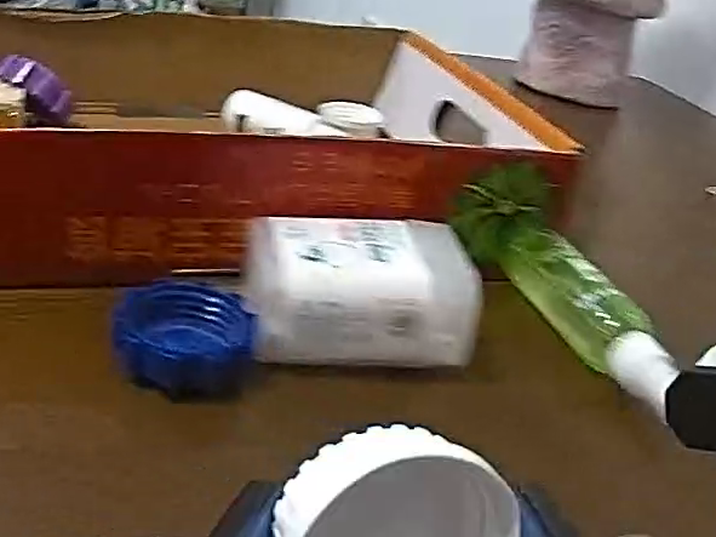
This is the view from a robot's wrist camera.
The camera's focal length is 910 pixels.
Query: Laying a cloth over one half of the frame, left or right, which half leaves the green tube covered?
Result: right
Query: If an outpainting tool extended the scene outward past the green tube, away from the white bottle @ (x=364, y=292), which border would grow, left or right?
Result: right
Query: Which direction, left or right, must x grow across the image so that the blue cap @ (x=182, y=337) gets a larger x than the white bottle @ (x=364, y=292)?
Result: left
